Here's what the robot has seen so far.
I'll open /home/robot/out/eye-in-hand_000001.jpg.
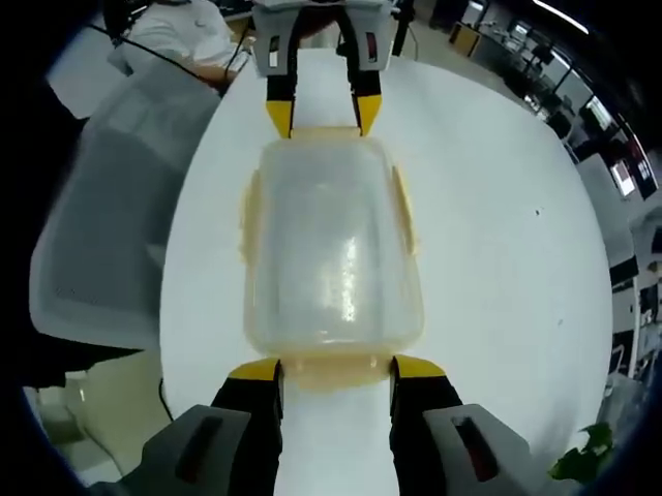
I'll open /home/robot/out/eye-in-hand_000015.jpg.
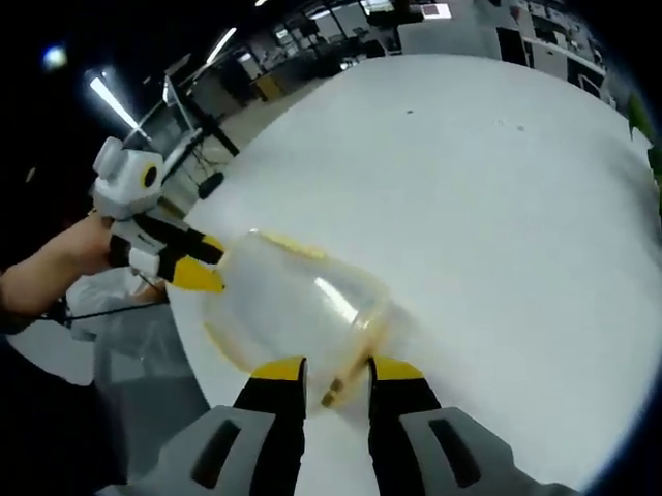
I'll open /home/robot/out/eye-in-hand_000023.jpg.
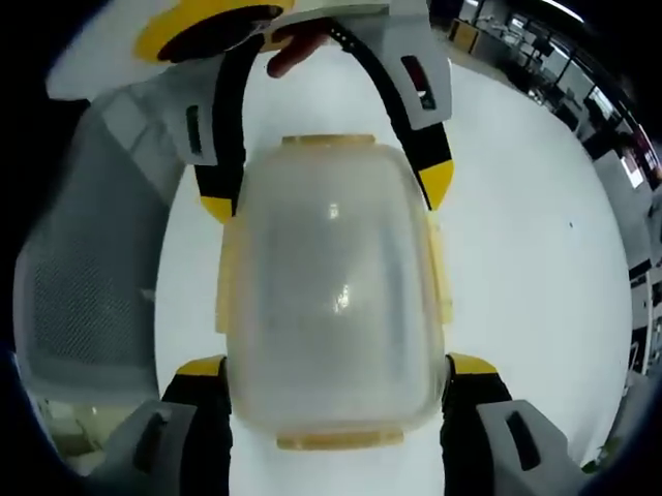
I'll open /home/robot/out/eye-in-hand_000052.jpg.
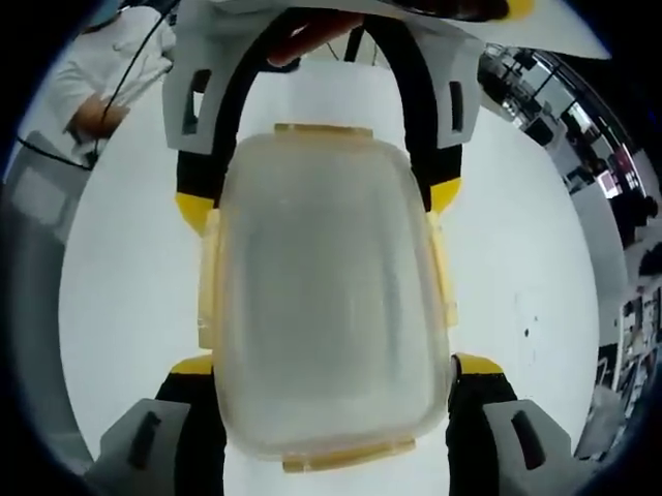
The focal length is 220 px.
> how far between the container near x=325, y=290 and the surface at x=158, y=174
Approximately 8.3 inches
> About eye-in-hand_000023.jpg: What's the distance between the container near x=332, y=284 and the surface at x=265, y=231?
Approximately 2.3 inches
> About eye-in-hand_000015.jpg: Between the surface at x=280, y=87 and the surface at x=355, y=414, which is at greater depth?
The surface at x=280, y=87
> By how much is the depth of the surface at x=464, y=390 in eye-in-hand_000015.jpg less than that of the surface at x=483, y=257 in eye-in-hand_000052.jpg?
2.8 inches
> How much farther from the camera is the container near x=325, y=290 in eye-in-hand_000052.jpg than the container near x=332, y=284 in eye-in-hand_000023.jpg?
1.2 inches
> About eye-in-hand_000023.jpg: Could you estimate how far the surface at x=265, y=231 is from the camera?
Approximately 5.7 inches
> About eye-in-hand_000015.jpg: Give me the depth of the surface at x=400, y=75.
Approximately 18.5 inches
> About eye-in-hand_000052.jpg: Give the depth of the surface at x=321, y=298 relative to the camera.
Approximately 6.6 inches
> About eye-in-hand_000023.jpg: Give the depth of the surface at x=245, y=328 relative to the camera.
Approximately 4.9 inches
